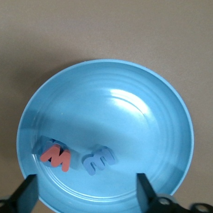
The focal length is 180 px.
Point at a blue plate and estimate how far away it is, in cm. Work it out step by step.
Position in the image: (161, 106)
Opposite edges: (16, 140), (193, 140)
Apparent size = 193 - 16 = 177 px
Real size: about 19.2 cm
Distance = focal length * real size / apparent size = 180 * 19.2 / 177 = 19.5 cm
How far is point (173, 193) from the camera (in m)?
0.21
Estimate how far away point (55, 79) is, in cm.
18.0
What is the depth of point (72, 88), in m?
0.20
